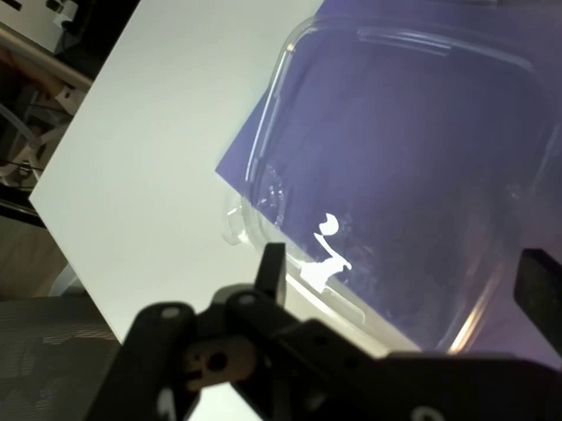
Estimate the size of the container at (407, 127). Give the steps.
Physical size ≈ 18.0 cm
Edges: (349, 322), (436, 26)
Size in pixels = √((436 - 349)² + (322 - 26)²) = 309 px
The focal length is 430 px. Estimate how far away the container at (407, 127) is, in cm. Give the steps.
Distance = focal length × physical size / size in pixels = 430 × 18.0 / 309 = 25.0 cm
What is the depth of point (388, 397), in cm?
7.4
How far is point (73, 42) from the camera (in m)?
1.418
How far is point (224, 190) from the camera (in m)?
0.324
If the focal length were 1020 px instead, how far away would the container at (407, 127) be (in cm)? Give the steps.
Distance = focal length × physical size / size in pixels = 1020 × 18.0 / 309 = 59.4 cm
